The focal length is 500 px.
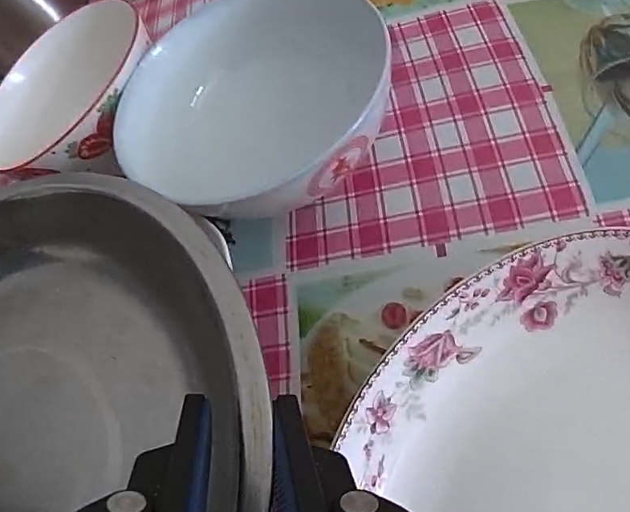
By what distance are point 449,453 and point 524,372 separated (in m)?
0.036

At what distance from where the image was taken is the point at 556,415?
0.467ft

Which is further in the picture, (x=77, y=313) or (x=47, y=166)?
(x=47, y=166)

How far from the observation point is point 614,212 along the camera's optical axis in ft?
0.543

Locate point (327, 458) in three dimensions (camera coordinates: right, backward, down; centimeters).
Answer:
(0.4, -9.5, 4.1)

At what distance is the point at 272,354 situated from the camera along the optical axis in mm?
188

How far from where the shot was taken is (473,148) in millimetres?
196

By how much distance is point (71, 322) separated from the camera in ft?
0.565

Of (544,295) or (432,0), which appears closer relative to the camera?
(544,295)

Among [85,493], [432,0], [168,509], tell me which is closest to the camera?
[168,509]

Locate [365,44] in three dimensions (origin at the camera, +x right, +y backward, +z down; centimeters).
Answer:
(2.1, -17.5, -8.0)

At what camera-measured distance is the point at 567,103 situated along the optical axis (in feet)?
0.620

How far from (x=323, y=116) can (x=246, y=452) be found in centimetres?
13.0

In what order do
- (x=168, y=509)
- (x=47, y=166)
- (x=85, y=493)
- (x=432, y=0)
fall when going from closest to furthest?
(x=168, y=509), (x=85, y=493), (x=47, y=166), (x=432, y=0)

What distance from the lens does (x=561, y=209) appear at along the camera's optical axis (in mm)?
173

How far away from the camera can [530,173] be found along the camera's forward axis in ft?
0.604

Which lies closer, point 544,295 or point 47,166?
point 544,295

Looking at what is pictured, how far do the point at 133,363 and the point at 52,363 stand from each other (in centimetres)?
3.9

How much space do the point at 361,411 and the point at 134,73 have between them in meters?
0.168

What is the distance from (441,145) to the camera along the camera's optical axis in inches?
7.95

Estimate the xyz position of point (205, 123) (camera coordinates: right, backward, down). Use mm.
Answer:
(-47, -206, -58)

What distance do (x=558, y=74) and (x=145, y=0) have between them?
0.295 metres

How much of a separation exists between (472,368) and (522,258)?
39mm
